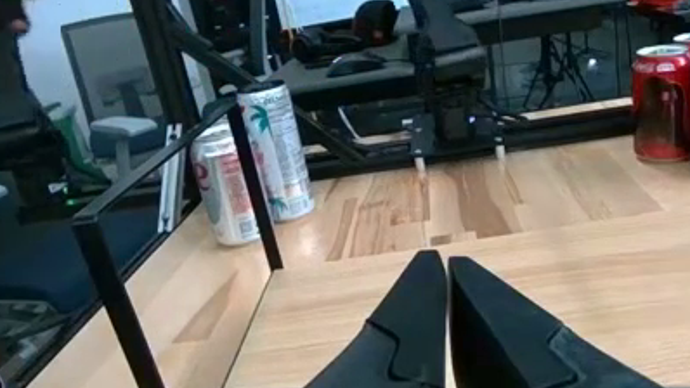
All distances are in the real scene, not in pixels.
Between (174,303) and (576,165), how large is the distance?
1.526 feet

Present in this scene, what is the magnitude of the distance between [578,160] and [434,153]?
18.3 cm

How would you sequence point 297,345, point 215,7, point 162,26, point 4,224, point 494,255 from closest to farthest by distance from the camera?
point 297,345, point 494,255, point 162,26, point 4,224, point 215,7

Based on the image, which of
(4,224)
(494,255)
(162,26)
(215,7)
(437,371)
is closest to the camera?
(437,371)

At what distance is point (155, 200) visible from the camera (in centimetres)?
78.9

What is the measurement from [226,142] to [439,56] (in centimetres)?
28.4

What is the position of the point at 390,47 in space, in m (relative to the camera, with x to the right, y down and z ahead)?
(0.113, -0.354, 1.349)

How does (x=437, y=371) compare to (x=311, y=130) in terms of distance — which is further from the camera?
(x=311, y=130)

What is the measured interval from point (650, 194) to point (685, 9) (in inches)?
85.81

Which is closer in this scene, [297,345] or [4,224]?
[297,345]

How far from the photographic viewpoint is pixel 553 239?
401mm

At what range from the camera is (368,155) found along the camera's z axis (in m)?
0.795

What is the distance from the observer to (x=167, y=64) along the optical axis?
73.4 centimetres

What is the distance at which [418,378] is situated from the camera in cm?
6.1

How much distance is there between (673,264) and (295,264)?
33.7cm

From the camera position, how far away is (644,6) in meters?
2.496

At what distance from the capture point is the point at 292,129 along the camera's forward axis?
0.638 m

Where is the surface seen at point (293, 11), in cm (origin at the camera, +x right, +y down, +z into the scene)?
(-29.7, -109.3, 338.2)

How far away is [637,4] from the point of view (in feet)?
8.314

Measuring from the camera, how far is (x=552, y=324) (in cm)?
7.2

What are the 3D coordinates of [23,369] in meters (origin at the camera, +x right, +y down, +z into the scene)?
(-0.255, 0.140, 0.479)

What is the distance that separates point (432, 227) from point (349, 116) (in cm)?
63.0
